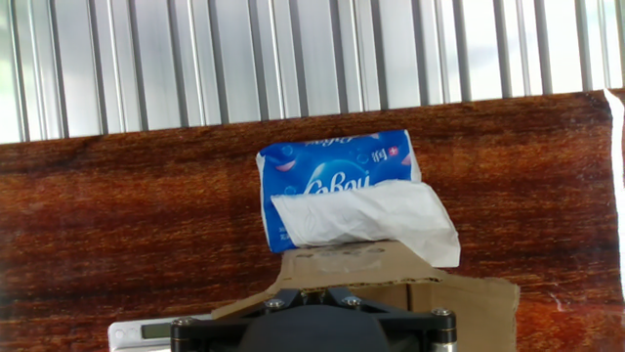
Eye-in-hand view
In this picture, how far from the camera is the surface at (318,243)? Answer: 399 mm.
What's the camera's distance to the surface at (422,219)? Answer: 386 mm.
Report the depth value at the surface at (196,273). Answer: 439 mm.
